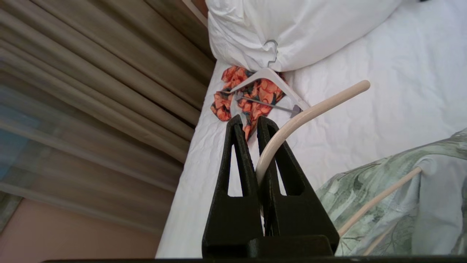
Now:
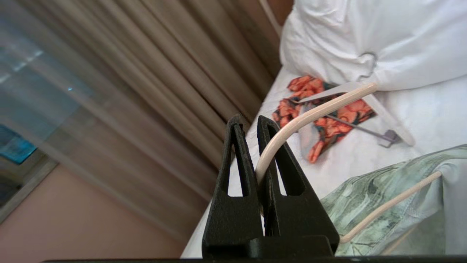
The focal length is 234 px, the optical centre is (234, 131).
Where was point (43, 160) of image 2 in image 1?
[5, 201]
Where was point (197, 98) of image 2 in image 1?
[147, 104]
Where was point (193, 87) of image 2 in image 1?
[140, 94]
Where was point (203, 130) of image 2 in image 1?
[160, 133]
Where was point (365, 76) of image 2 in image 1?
[272, 62]
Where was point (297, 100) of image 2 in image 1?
[229, 91]
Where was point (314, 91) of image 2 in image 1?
[240, 80]
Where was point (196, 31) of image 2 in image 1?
[129, 38]
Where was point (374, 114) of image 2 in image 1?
[284, 92]
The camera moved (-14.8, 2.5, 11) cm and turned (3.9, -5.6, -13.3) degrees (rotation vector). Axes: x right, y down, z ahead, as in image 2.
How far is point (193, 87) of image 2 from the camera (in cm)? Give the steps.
Match in image 1: (140, 94)
Lens distortion: small
With the camera's turn undone = (140, 94) rotated by (-3.9, 5.6, 13.3) degrees = (175, 94)
Parallax in x = 175 − 193 = -18 px
Pixels from centre = 175 − 234 = -59 px
Depth = (focal length × move right − pixels from centre × move ahead) ÷ parallax = (234 × (-14.8) − (-59) × 11) ÷ (-18) = (-3463.2 − (-649)) ÷ (-18) = -2814.2 ÷ (-18) = 156.3 cm
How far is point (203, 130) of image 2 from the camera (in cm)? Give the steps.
Match in image 1: (160, 133)
Lens distortion: small
With the camera's turn undone = (160, 133) rotated by (-3.9, 5.6, 13.3) degrees = (184, 135)
Parallax in x = 184 − 203 = -19 px
Pixels from centre = 184 − 234 = -50 px
Depth = (focal length × move right − pixels from centre × move ahead) ÷ parallax = (234 × (-14.8) − (-50) × 11) ÷ (-19) = (-3463.2 − (-550)) ÷ (-19) = -2913.2 ÷ (-19) = 153.3 cm
